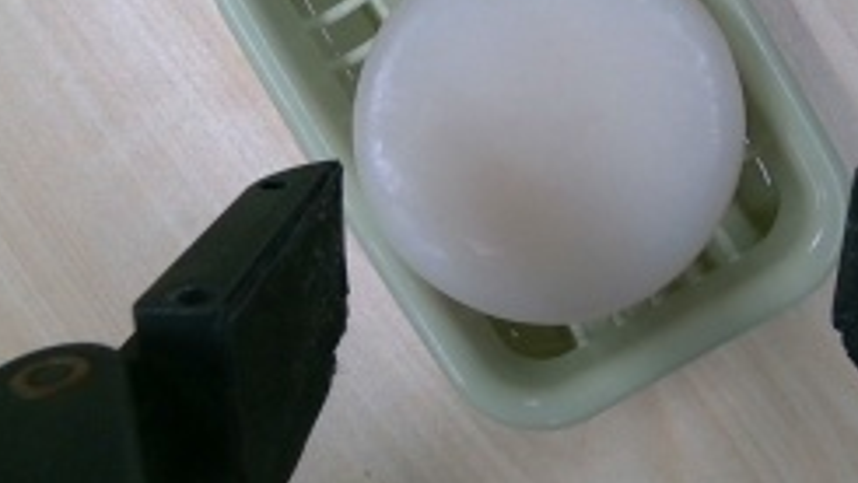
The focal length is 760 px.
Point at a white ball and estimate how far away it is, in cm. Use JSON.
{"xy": [551, 106], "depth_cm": 12.2}
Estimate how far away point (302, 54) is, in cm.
14.8
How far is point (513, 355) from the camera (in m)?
0.15
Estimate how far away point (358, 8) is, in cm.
16.0
